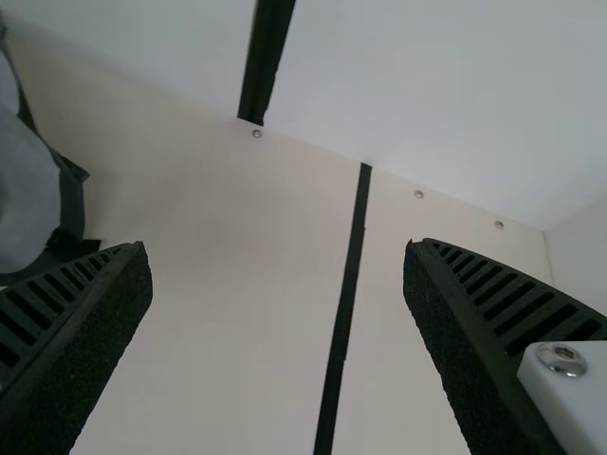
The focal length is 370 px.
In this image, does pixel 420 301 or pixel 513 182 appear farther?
pixel 513 182

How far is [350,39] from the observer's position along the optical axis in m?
0.416

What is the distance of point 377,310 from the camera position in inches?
17.38

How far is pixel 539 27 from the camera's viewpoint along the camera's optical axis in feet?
1.205

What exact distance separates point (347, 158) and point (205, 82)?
0.743ft

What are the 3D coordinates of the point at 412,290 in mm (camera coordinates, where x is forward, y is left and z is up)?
(109, -32, -19)

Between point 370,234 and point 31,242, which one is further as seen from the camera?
point 370,234

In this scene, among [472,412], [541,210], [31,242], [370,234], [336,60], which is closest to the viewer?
[472,412]

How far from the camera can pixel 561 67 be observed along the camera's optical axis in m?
0.394

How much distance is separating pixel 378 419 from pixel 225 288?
0.684 feet

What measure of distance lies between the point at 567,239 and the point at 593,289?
92mm

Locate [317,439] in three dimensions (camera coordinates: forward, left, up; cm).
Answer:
(35.1, -1.3, -20.2)

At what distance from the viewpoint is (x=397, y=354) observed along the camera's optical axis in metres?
0.420

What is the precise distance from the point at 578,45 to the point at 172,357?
0.508 meters

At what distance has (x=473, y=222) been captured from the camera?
0.568 m

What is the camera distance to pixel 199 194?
0.453 meters

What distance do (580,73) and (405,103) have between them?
184mm

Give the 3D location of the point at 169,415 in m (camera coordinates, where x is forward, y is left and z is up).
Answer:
(0.327, 0.119, -0.167)

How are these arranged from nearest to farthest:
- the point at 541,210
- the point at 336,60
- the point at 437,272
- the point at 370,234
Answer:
the point at 437,272
the point at 336,60
the point at 370,234
the point at 541,210

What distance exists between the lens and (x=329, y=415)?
0.365 m

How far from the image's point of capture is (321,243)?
468mm

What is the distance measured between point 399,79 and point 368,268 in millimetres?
233
